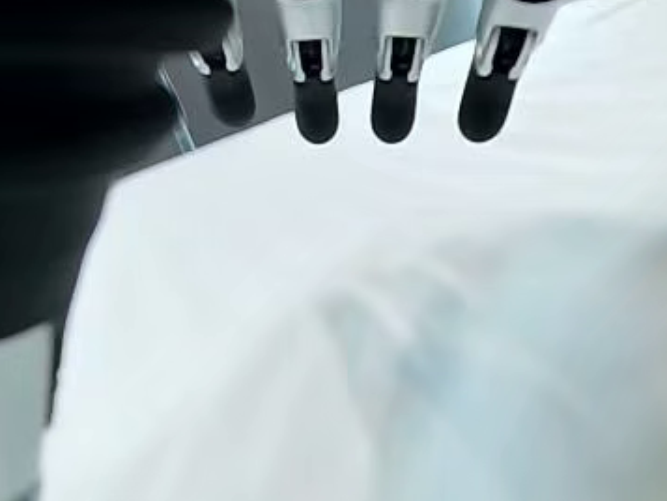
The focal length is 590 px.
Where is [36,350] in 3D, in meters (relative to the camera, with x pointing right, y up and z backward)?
(-0.037, -0.012, -0.073)

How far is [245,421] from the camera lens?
0.756 feet

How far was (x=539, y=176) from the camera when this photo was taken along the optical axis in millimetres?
337

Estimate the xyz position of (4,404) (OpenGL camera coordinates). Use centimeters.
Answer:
(-4.0, -1.9, -7.2)

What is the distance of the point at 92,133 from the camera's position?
0.061 m

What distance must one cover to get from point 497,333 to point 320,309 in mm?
92

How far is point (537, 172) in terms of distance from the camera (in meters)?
0.341

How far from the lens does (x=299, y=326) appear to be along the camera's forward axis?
278 millimetres

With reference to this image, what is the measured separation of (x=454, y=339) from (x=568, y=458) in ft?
0.230

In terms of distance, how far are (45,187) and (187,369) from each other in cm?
23.2

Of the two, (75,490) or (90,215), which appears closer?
(90,215)

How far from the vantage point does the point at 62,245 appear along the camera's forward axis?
0.221ft

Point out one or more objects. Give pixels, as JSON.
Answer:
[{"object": "duvet", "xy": [591, 359]}]

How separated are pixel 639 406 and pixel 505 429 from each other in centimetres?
3.7

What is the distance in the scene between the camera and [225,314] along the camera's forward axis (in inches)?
12.44

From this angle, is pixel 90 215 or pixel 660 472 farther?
pixel 660 472

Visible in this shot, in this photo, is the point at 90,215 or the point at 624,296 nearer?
the point at 90,215

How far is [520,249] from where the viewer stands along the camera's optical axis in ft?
0.887
